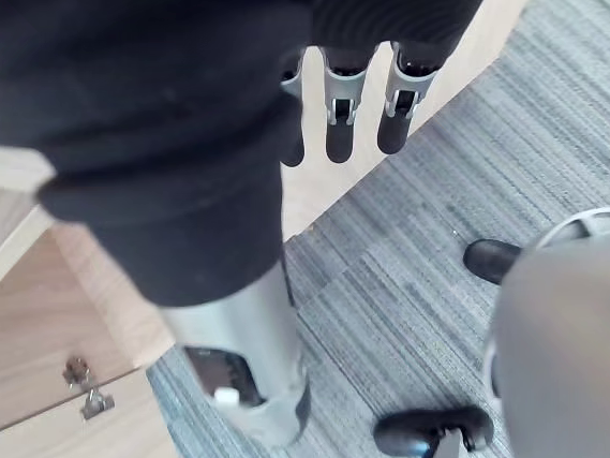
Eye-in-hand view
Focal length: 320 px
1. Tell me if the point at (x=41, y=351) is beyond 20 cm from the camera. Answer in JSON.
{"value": true}
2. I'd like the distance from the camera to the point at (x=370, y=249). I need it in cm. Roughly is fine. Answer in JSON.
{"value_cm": 60}
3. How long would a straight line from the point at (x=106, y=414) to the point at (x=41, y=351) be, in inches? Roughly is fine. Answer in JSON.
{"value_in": 6}
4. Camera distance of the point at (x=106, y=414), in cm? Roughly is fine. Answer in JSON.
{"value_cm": 53}
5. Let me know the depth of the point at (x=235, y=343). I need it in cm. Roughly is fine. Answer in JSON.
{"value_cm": 6}
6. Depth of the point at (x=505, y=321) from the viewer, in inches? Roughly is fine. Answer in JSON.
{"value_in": 7}
